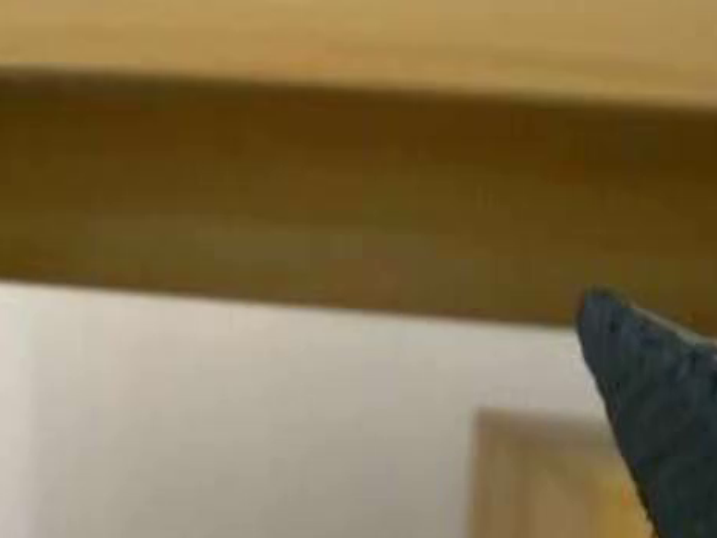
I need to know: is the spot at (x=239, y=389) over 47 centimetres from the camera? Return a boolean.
True
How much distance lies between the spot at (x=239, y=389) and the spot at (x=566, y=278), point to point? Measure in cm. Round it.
48 centimetres
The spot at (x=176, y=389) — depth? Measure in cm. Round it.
109 centimetres
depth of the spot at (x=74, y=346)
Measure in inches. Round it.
42 inches
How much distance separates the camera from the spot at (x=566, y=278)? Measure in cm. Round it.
85 centimetres
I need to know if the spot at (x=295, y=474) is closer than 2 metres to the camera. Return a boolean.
True
